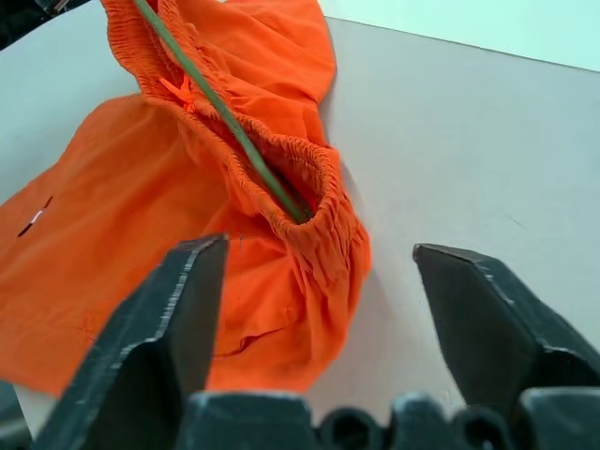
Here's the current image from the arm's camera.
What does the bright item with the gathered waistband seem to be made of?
It seems to be made of soft woven fabric, with a stretchy gathered band.
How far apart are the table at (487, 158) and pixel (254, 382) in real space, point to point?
18.1 cm.
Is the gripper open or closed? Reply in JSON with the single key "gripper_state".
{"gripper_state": "open"}
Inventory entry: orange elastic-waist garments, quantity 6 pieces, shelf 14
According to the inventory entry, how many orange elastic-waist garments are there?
The entry lists 6 pieces.
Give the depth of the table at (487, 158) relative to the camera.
21.9 cm.
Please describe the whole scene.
An orange garment with a gathered elastic waistband lies crumpled on a pale grey surface. A thin green stick or rod runs into the opening of its waistband. The dark jaws of a gripper reach in from the bottom of the view.
